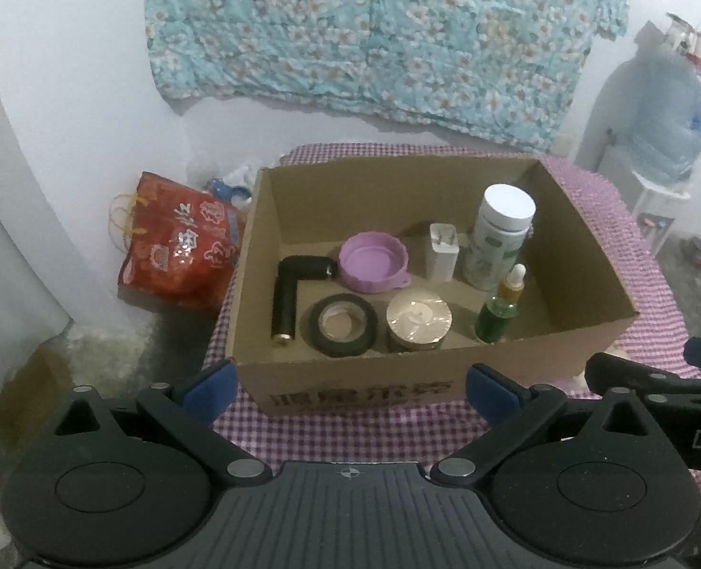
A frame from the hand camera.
[INFO] the green dropper bottle located at (498, 308) z-depth: 27.9 cm
[INFO] the purple lid located at (373, 262) depth value: 37.0 cm
[INFO] the white charger located at (442, 258) depth from viewpoint: 33.8 cm
[INFO] the spot at pixel (87, 82) depth: 50.0 cm
[INFO] distance the open cardboard box located at (360, 387) to the black tape roll located at (344, 325): 10.4 cm
[INFO] real distance the spot at pixel (567, 412) to the green dropper bottle located at (498, 308): 21.3 cm
